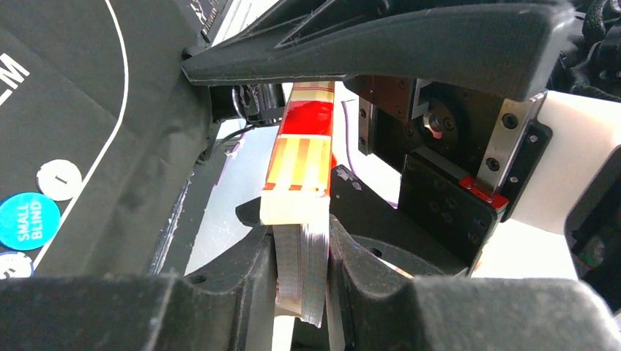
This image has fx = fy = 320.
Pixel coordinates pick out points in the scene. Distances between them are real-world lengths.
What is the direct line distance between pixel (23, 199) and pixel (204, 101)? ~293mm
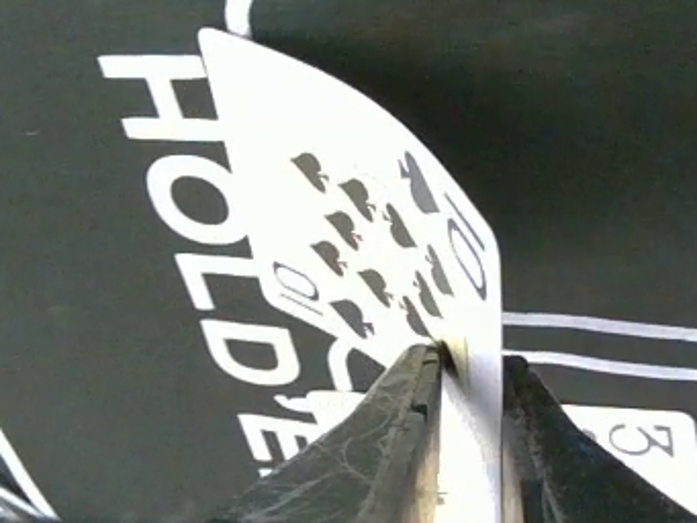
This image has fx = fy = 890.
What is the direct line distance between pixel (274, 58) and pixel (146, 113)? ~37mm
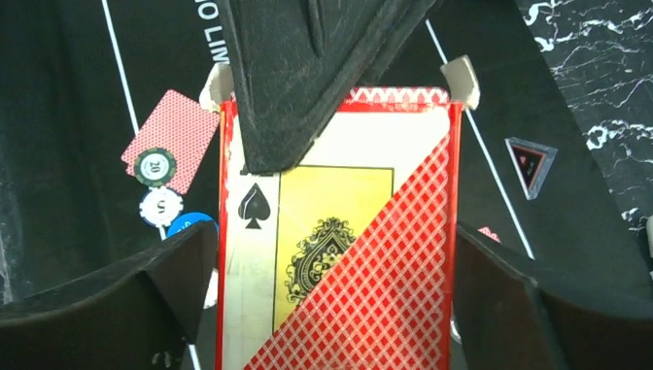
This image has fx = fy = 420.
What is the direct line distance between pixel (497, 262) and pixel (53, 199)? ~424mm
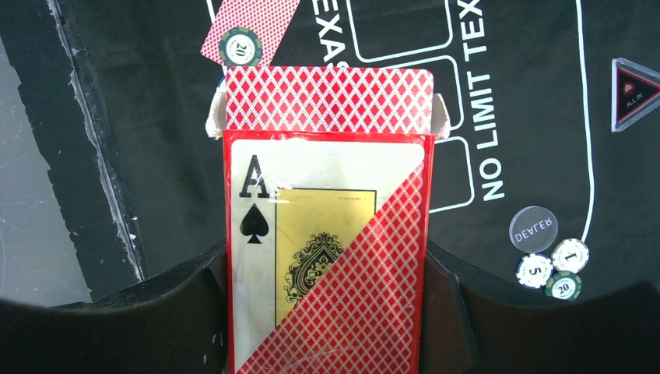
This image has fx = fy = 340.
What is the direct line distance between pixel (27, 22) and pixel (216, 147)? ~200mm
